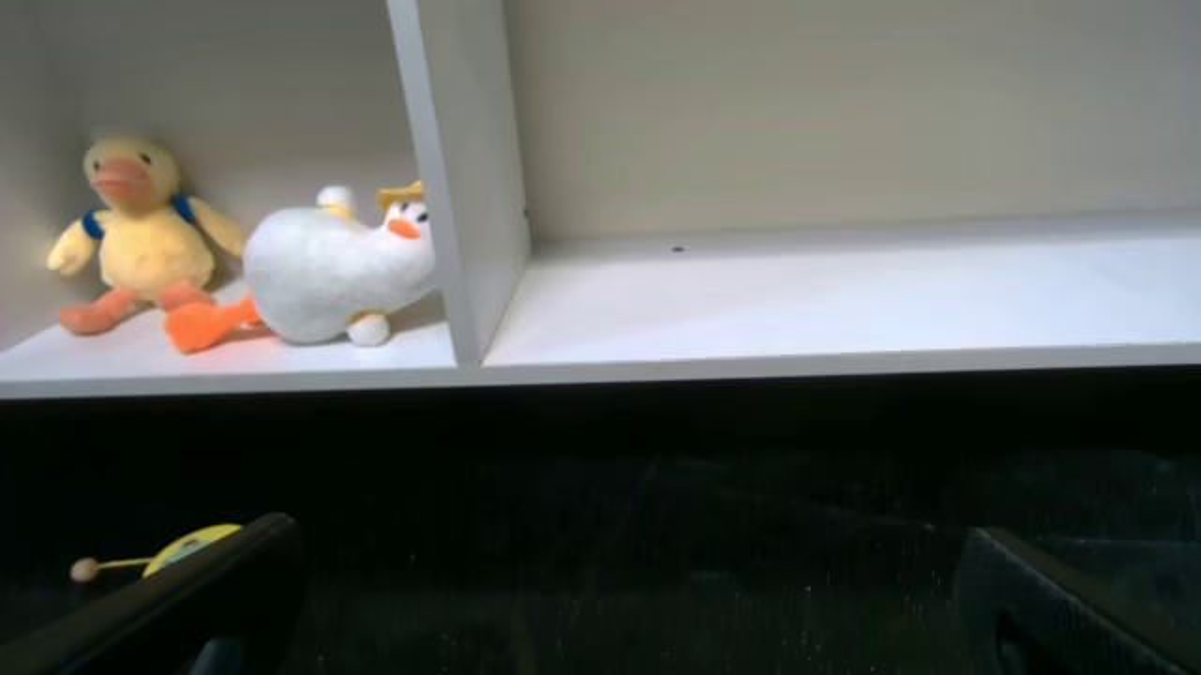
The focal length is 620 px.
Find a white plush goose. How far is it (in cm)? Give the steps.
Location: (336, 272)
Endpoints: (295, 209), (303, 342)
Size in pixels = sqrt((303 - 295)^2 + (342 - 209)^2) = 133 px
Real size ≈ 7.5 cm
Distance from the camera = focal length * real size / size in pixels = 620 * 7.5 / 133 = 35.0 cm
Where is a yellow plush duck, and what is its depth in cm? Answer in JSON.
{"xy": [128, 229], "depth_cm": 40.5}
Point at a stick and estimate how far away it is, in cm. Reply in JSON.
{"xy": [124, 563], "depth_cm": 33.2}
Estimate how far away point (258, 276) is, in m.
0.336
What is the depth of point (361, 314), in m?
0.345
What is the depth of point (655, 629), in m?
0.277
